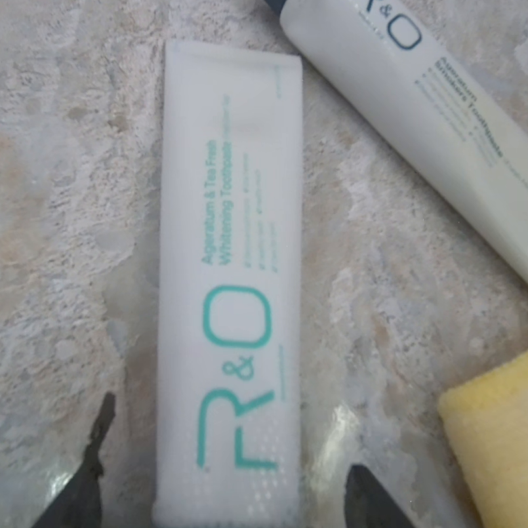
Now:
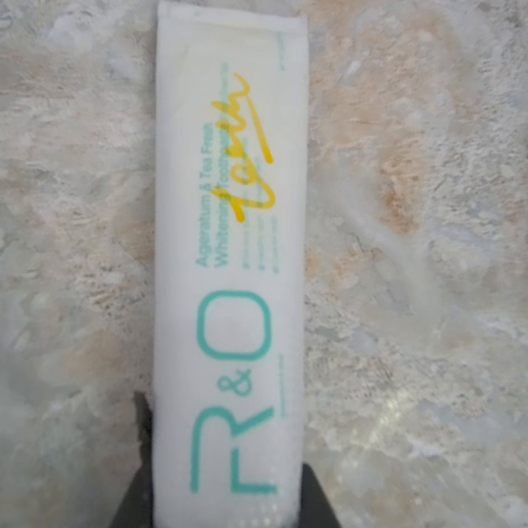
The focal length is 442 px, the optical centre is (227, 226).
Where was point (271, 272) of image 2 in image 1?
moved
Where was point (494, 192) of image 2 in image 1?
[40, 389]
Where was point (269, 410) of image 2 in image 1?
moved
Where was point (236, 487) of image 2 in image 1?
moved
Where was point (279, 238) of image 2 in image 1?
moved
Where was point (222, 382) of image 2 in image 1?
moved
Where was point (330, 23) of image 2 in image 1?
out of view
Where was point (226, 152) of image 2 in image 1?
moved
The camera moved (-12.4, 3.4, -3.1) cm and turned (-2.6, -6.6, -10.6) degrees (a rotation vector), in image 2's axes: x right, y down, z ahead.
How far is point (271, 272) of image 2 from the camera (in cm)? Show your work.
Match in image 1: it moved, so can't triangulate
Estimated depth ≈ 9.2 cm
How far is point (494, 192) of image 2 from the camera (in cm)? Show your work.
Match in image 1: (40, 389)
Lens distortion: small, but non-square pixels can throw off triangulation
Estimated depth ≈ 14.3 cm
